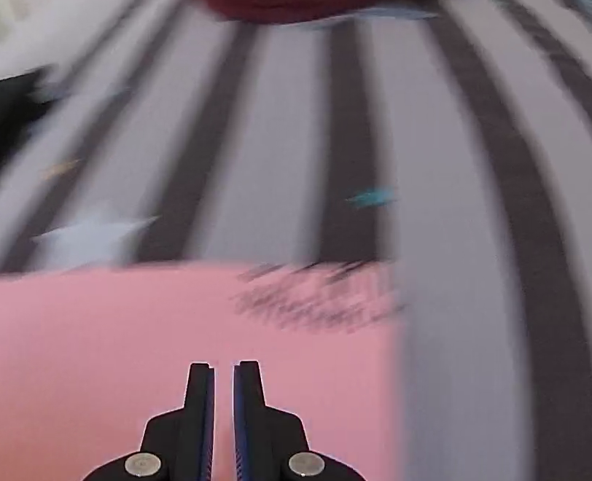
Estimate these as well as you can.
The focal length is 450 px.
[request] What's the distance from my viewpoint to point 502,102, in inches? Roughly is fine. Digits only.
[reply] 12
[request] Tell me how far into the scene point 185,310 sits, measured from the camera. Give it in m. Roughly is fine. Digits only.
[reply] 0.19
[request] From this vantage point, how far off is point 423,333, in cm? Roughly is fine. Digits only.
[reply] 19
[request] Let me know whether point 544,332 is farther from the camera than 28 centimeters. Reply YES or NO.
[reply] NO
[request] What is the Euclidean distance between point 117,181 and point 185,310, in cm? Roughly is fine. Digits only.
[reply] 14
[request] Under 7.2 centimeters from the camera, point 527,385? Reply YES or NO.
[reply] NO
